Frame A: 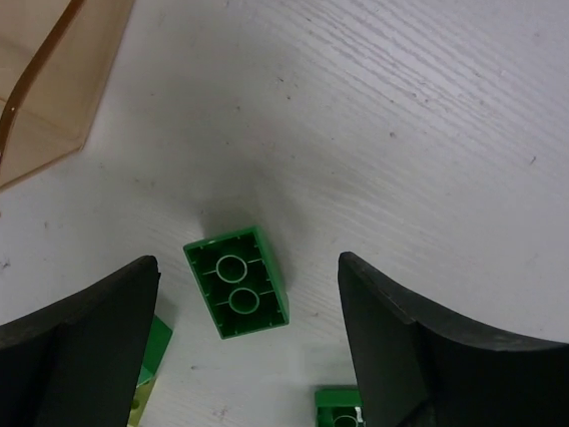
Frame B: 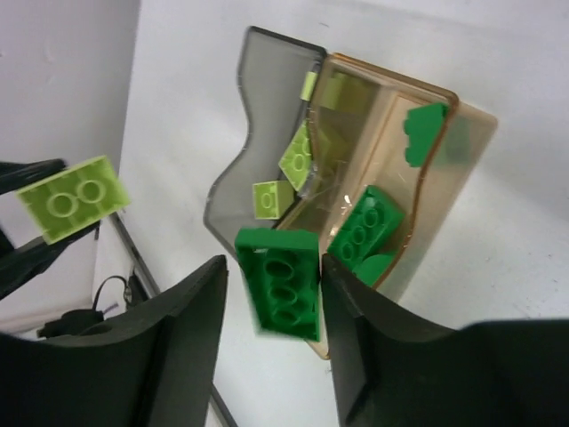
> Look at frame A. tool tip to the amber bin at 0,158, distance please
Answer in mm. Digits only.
85
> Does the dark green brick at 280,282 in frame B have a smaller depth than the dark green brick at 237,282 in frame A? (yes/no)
Yes.
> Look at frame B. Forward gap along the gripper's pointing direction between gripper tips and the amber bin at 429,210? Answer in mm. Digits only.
62
